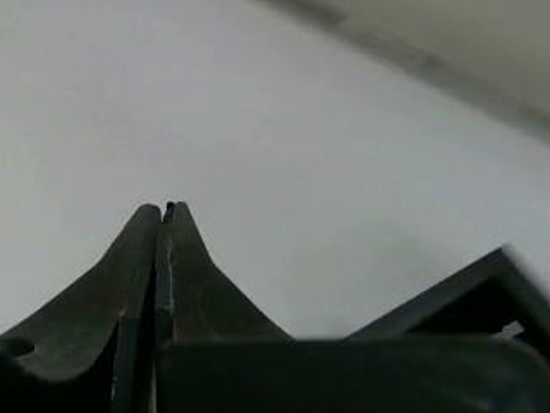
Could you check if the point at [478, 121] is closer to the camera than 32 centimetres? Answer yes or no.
No.

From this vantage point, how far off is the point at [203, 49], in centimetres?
The point at [203, 49] sits about 57.0 centimetres away.

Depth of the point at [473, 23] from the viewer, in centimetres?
It's 55.4 centimetres away.

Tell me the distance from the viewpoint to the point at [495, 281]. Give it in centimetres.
It's roughly 34.3 centimetres from the lens.

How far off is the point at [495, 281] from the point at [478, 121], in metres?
Around 0.263 metres.

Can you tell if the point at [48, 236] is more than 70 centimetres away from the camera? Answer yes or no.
No.

